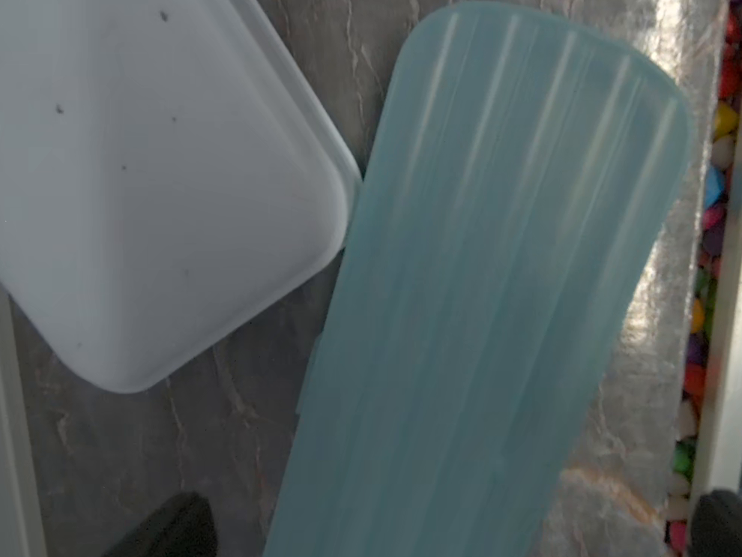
| forward distance from the fingertips along the approach axis to the blue pencil case at [494, 296] | 5.1 centimetres |
| the blue pencil case at [494, 296] lateral displacement from the gripper axis | 1.4 centimetres right |
| required vertical TCP shift to the blue pencil case at [494, 296], wrist frame | 1.3 centimetres up |
